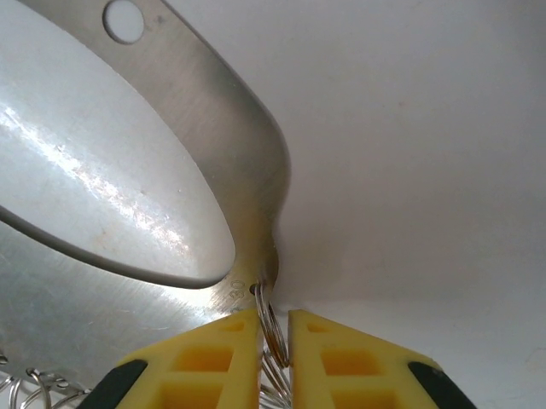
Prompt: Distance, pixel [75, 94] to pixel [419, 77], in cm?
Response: ~8.3cm

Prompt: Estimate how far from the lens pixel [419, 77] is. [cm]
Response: ~8.0cm

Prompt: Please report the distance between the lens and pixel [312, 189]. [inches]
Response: ~3.6in

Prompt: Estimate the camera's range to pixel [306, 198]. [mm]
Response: ~92mm

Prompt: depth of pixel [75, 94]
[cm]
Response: ~8.0cm

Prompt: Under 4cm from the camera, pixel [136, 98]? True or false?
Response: False

